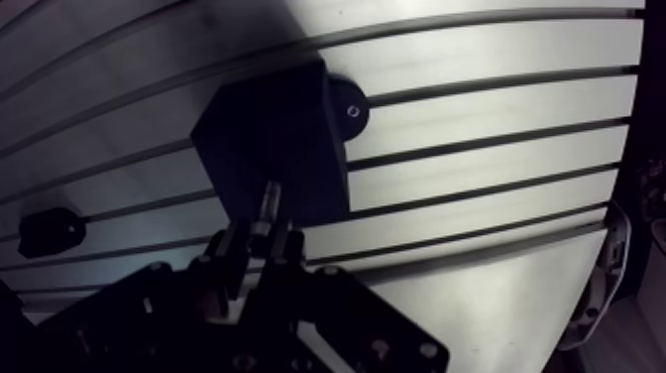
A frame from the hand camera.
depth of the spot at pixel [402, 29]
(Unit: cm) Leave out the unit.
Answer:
22.9
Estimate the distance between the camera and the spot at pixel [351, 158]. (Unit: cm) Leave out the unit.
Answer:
28.7
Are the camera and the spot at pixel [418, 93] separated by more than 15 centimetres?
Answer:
Yes.
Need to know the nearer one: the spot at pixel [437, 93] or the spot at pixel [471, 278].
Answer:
spot at pixel [437, 93]
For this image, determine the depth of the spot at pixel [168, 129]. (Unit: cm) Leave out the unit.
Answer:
26.8
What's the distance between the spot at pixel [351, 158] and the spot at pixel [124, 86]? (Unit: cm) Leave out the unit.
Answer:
18.1
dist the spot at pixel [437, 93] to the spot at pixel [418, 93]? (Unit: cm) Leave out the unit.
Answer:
1.4
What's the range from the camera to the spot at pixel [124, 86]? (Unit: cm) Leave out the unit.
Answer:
24.2
